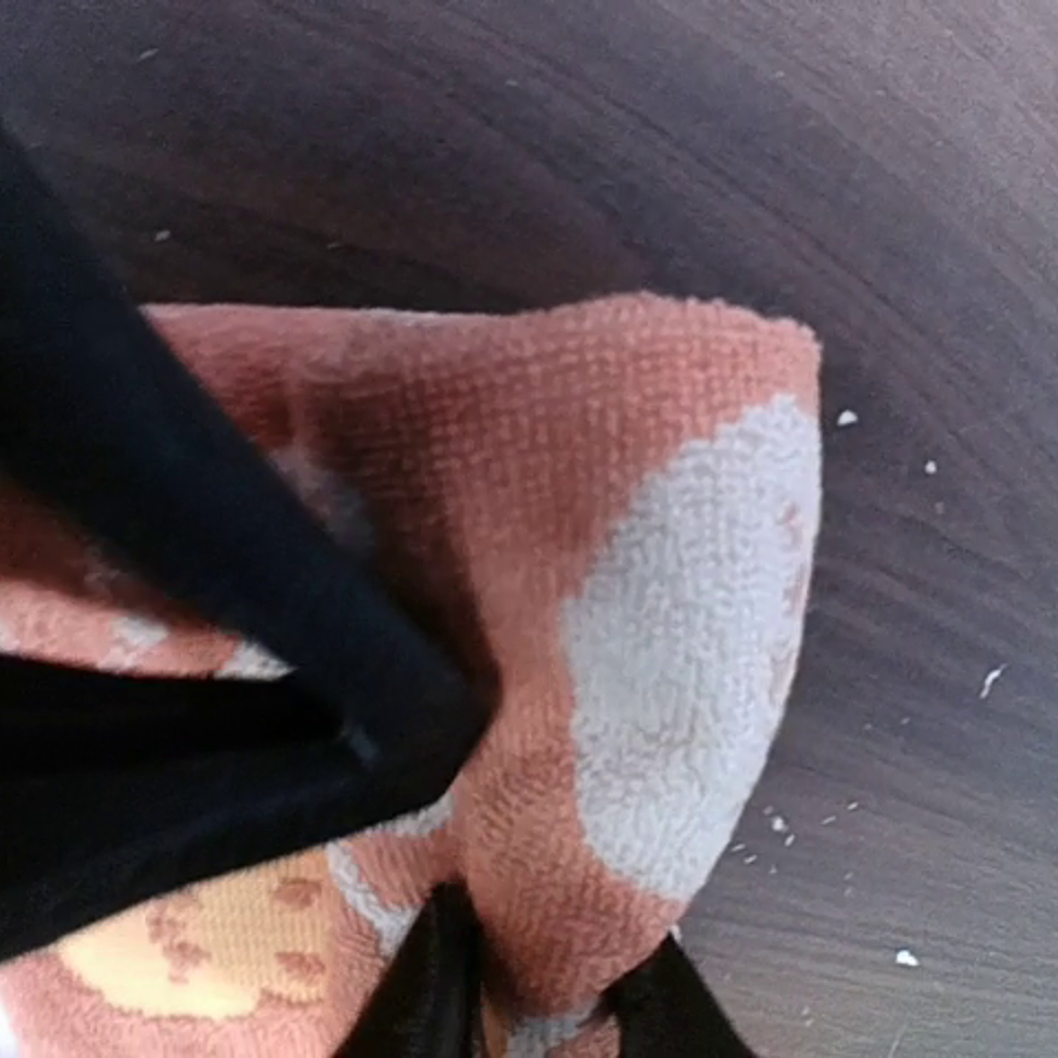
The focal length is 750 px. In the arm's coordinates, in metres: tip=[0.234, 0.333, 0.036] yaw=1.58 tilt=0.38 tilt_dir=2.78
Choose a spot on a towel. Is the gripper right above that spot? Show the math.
Towel: pixel (587, 479)
Spot straight below the gripper: (538, 924)
Offset right in the picture ≈ 0.002 m
Offset up in the picture ≈ 0.059 m
Picture right, in the arm's axes = (cos(yaw), sin(yaw)) = (cos(1.58), sin(1.58)) = (-0.009, 1.000)
Picture up, in the arm's axes = (-sin(yaw), cos(yaw)) = (-1.000, -0.009)
Move = offset right × picture right + offset up × picture up = 0.002 × (-0.009, 1.000) + 0.059 × (-1.000, -0.009) = (-0.059, 0.001) m
New position = tip + move = (0.234, 0.333) + (-0.059, 0.001) = (0.175, 0.334) m
Length of the move = √((-0.059)² + 0.001²) = 0.059 m
Lined up (within 0.02 m)? 0.059 ≥ 0.02, so no
